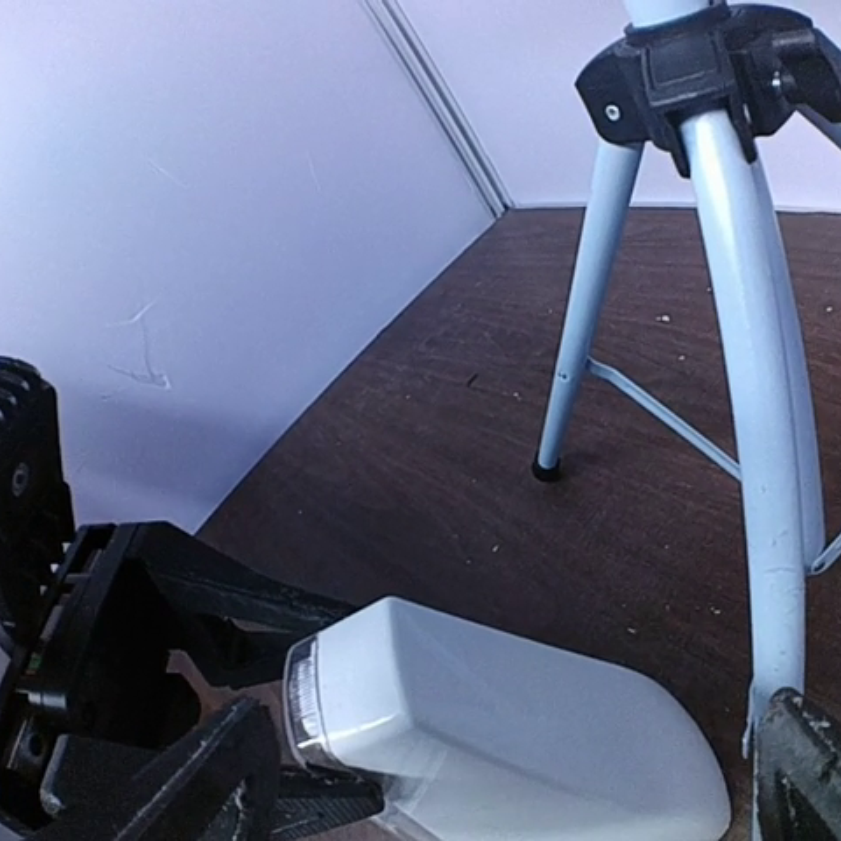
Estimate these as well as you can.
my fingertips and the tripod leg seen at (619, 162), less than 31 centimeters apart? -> Yes
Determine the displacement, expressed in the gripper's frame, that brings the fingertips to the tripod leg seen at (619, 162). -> Right 3.0 centimeters / up 9.0 centimeters / forward 10.9 centimeters
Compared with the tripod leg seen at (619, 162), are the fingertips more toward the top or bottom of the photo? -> Bottom
